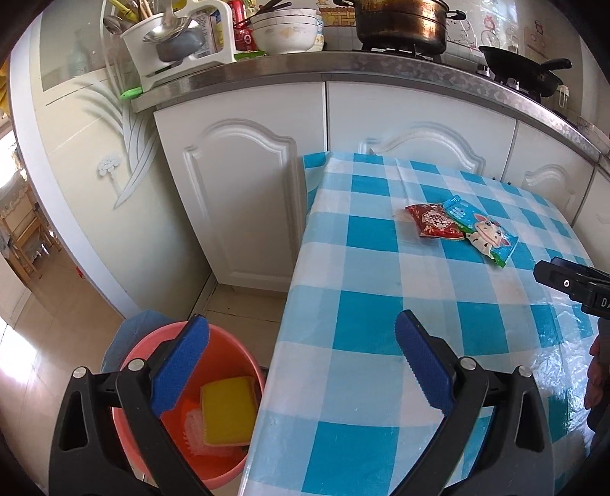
Operator: Order the red wrapper near (434, 220) and the spot at pixel (431, 163) by distance to the camera: which is closest?
Robot: Should be the red wrapper near (434, 220).
Operator: Guess how far the yellow sponge near (228, 410) is from the lens. Round it.
Robot: I'd estimate 27 centimeters.
Operator: Work out how far the spot at pixel (224, 409) is from the camera's viewpoint. Round it.
Robot: Close to 27 centimeters.
Operator: distance the yellow sponge near (228, 410) and the spot at pixel (407, 275)
Round it.
Robot: I get 31 centimeters.
Operator: Estimate how far the red wrapper near (434, 220) lies from the spot at pixel (431, 163) in the physical scene. Round it.
Robot: Looks like 24 centimeters.
Operator: Determine the distance from the spot at pixel (304, 315) to the cow packet near (484, 235). Round it.
Robot: ~24 centimeters
Operator: Which is at a greater distance from the camera, the cow packet near (484, 235) or the spot at pixel (301, 79)?
Robot: That's the spot at pixel (301, 79).
Operator: Which object, the spot at pixel (175, 163) or the spot at pixel (481, 251), has more distance to the camera?
Robot: Probably the spot at pixel (175, 163).
